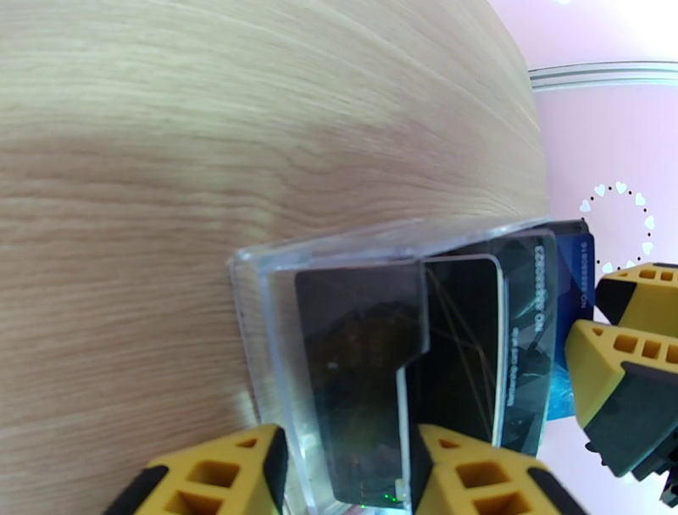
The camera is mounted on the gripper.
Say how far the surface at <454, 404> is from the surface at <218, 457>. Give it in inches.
2.4 in.

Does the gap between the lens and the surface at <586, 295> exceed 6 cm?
Yes.

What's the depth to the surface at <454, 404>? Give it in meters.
0.086 m.

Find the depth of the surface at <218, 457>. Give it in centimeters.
6.8 cm.

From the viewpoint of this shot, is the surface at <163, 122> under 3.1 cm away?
No.

